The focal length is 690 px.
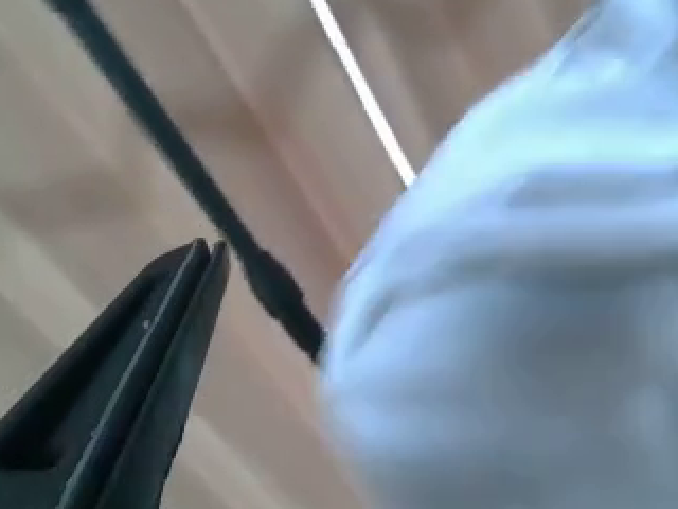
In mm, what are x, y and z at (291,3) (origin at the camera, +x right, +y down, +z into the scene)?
(-46, -258, 730)

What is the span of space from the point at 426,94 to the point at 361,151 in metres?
0.101

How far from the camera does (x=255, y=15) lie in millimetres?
730

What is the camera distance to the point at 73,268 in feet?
2.878

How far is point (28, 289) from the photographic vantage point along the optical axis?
88.1 centimetres

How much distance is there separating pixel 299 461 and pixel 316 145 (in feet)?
1.807

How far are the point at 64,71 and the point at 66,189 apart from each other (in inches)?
5.44

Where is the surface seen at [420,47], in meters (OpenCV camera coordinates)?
(0.092, -0.228, 0.763)

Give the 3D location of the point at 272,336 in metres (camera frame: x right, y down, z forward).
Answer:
(-0.088, 0.111, 0.955)

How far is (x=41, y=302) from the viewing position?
0.893 metres

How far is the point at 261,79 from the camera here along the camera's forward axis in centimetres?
76.1

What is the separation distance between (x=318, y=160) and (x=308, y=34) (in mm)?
140

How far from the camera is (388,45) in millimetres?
761

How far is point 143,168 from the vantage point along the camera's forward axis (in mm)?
811

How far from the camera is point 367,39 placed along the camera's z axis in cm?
75.7

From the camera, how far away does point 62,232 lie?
0.851 m

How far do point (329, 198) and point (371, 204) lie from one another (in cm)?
5.4

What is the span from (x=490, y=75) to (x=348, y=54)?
16.5 centimetres
